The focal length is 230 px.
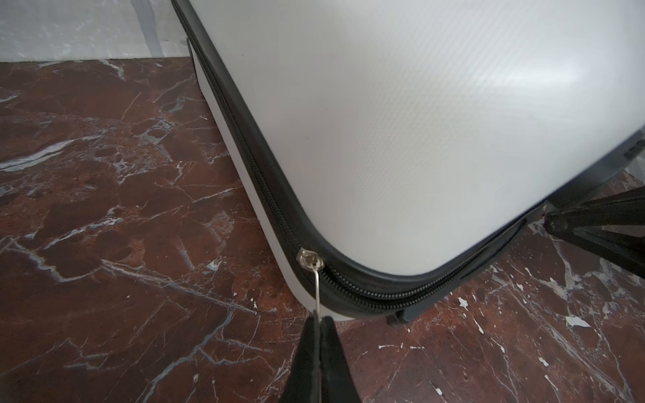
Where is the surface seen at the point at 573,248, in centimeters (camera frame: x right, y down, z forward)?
(34.0, 6.0, 30.5)

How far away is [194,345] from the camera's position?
0.582ft

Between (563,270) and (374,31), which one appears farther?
(563,270)

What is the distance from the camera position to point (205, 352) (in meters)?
0.176

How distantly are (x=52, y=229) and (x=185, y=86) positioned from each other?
235 mm

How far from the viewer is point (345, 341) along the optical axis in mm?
197

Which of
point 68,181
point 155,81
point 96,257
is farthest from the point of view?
point 155,81

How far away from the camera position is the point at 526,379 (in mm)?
207

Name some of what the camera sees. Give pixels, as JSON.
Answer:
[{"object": "slider", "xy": [309, 259]}]

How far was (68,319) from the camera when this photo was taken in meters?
0.173

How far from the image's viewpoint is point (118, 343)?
0.170 metres

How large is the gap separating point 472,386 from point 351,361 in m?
0.109

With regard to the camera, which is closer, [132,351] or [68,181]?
[132,351]

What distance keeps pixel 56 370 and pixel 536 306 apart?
431mm

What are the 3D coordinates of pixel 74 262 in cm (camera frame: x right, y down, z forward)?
(-21.2, 5.0, 19.3)

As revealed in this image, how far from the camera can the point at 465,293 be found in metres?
0.241

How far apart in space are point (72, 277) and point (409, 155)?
0.892 ft

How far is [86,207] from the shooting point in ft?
0.724
